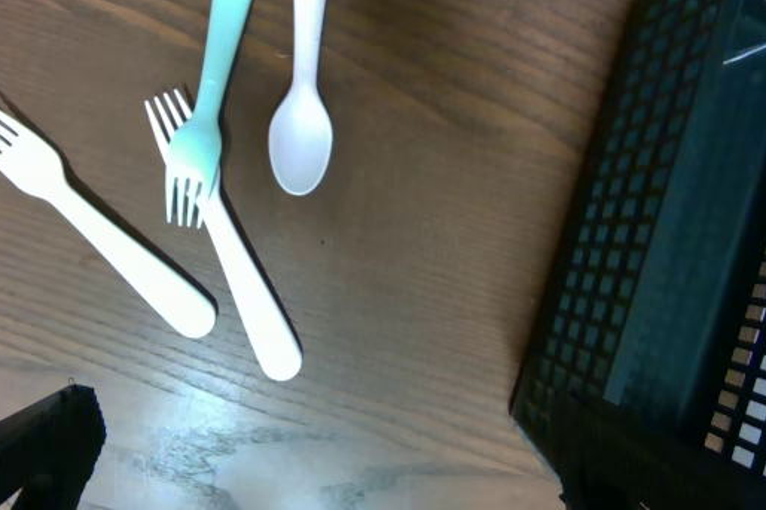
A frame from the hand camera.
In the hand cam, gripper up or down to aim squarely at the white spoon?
Up
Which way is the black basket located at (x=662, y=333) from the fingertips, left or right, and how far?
Right 198 mm
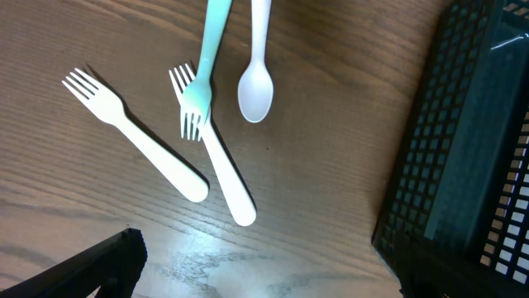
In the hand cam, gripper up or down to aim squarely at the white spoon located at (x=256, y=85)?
Up
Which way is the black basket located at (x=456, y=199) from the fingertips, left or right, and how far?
Right 198 mm
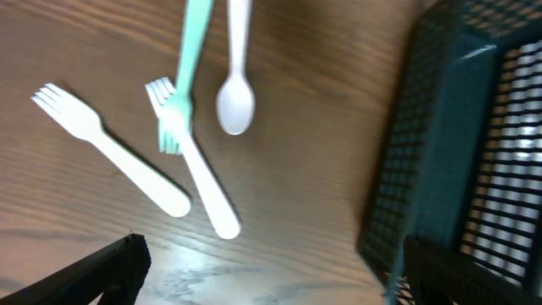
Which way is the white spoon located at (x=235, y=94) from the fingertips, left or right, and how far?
Left 35 mm
